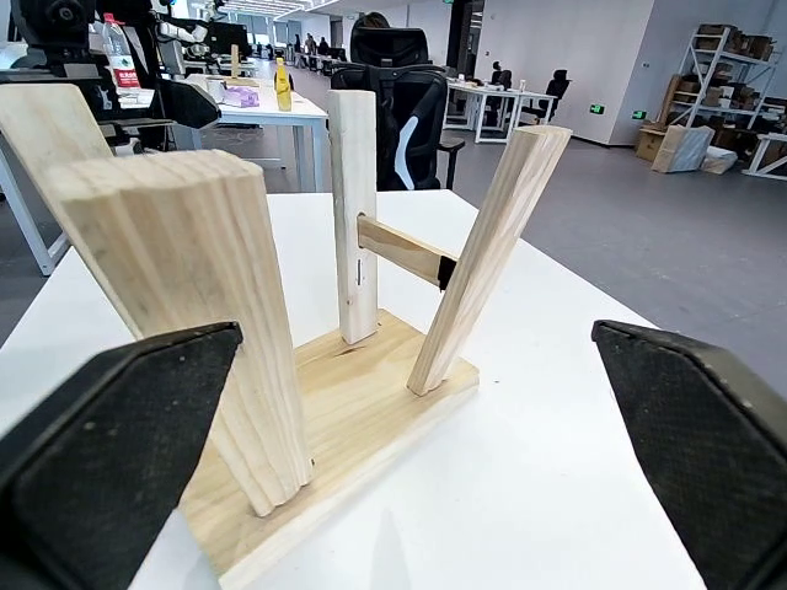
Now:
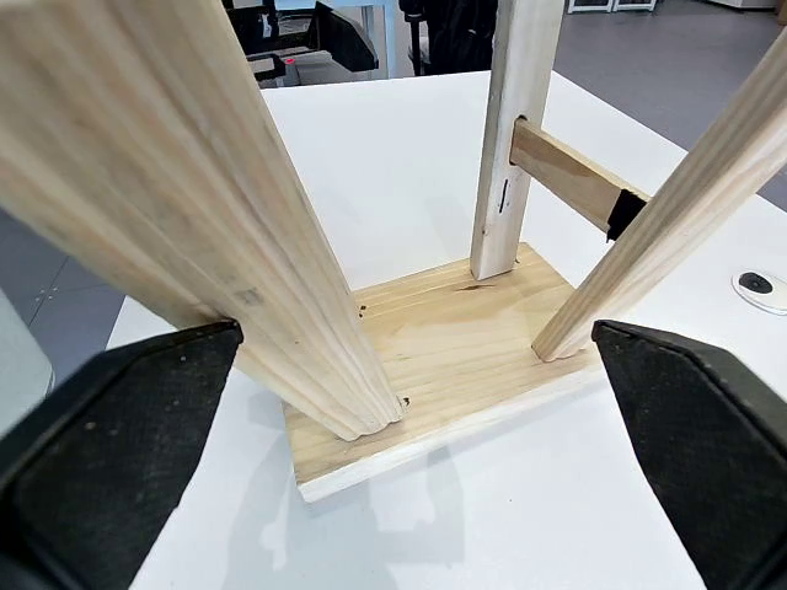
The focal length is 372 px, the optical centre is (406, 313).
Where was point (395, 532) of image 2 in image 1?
out of view
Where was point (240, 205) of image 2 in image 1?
moved
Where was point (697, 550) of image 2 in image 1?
on the gripper
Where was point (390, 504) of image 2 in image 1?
out of view
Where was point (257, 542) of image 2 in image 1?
out of view
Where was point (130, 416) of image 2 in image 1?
on the gripper
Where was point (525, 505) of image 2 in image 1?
out of view
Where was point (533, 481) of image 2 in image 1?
out of view
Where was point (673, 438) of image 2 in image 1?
on the gripper
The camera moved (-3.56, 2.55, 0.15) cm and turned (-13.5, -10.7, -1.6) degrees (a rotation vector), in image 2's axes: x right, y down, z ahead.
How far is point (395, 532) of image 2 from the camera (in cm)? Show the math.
Same point in image 1: out of view, so can't triangulate
Estimated depth ~ 20.9 cm
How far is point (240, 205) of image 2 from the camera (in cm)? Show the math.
Same point in image 1: it moved, so can't triangulate
Estimated depth ~ 7.6 cm
